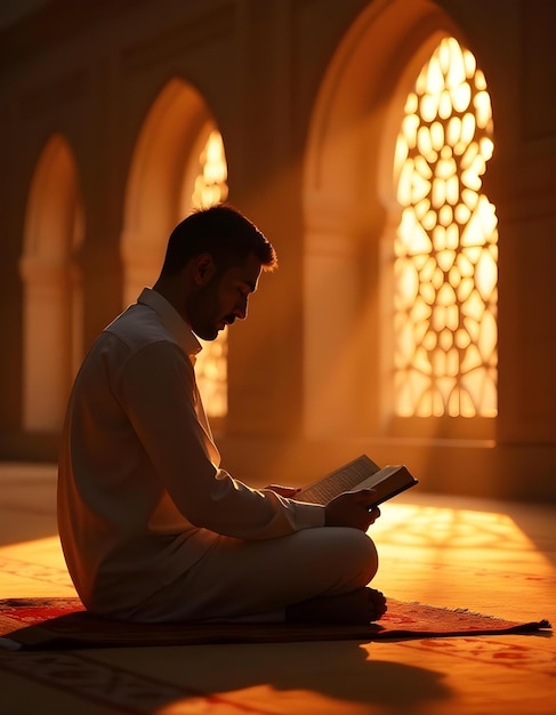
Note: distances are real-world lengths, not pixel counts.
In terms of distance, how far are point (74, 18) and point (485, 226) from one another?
6356 millimetres

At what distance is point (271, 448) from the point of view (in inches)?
472

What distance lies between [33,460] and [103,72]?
166 inches

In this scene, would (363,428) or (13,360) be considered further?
(13,360)

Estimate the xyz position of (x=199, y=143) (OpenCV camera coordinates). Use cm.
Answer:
(-77, -211, 1442)

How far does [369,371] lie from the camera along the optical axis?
12.0 metres

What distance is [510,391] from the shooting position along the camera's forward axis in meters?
9.54

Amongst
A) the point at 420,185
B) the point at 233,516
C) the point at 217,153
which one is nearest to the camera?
the point at 233,516

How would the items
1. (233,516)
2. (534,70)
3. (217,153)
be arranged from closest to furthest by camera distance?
1. (233,516)
2. (534,70)
3. (217,153)

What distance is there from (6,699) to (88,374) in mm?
1123

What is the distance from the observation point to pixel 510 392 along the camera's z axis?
31.3 feet

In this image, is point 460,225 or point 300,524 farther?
point 460,225

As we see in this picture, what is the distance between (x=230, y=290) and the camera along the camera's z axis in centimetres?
364

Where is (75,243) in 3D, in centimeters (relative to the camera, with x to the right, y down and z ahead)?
(-230, -129, 1669)

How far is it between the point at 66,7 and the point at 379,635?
12.8 m

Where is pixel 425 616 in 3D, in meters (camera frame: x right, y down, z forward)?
(0.39, 0.69, 3.92)

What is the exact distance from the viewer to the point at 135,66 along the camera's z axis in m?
14.4

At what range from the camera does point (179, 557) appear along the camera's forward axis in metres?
3.61

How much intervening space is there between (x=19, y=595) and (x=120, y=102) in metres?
10.6

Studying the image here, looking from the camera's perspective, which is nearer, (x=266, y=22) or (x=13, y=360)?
(x=266, y=22)

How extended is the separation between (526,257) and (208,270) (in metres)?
6.16

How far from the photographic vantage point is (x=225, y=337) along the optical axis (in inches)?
534

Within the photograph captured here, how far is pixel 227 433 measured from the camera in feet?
41.6
